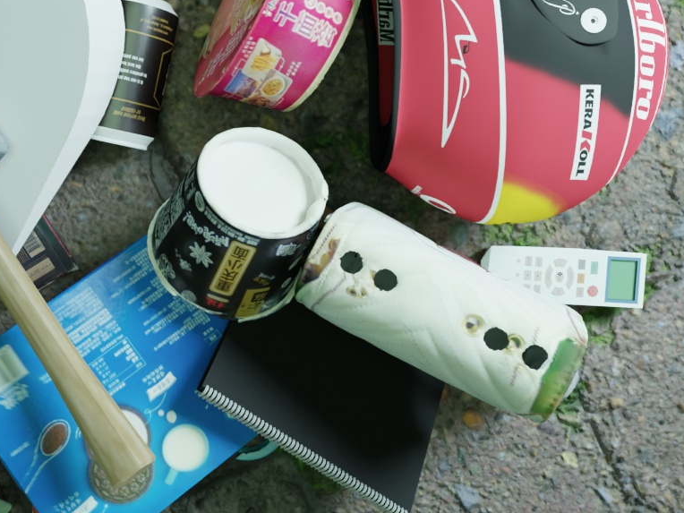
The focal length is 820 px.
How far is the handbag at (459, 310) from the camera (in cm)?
62.2
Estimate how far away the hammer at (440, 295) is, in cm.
72.8
